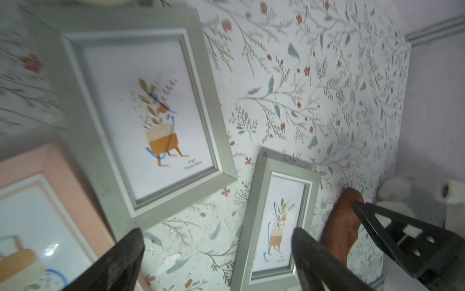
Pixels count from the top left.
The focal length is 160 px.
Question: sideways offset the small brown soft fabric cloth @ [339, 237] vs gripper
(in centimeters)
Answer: Roughly 23.0 centimeters to the right for the small brown soft fabric cloth @ [339, 237].

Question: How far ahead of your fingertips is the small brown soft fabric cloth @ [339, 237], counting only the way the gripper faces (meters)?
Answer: 0.142 meters or so.

